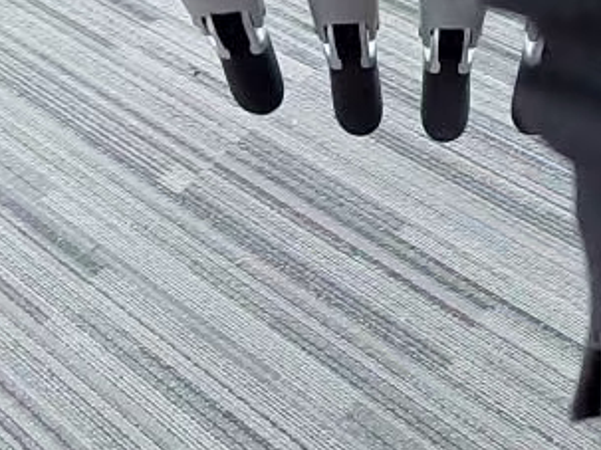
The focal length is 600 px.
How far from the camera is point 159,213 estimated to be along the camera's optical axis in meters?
0.722

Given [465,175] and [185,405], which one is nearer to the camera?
[185,405]

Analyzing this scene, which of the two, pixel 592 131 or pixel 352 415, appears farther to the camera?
pixel 352 415

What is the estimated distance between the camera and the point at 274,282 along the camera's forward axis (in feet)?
2.126

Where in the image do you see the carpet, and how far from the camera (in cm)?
(36, 339), 65.3 cm

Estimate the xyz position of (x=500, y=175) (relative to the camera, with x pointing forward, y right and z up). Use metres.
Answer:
(0.679, 0.235, 0.059)

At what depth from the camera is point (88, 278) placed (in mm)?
686

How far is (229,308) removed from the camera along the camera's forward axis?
2.098 ft

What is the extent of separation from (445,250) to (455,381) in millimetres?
147

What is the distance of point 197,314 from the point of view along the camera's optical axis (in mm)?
641

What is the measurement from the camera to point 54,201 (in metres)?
0.754

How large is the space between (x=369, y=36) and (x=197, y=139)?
63.4 cm

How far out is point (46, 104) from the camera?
84.8cm

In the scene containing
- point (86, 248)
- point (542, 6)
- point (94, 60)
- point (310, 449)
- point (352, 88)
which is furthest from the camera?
point (94, 60)

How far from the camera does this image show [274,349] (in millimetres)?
604

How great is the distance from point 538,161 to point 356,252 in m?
0.249

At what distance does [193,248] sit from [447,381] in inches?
12.14

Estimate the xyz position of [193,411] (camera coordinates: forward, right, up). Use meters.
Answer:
(0.584, -0.094, -0.171)
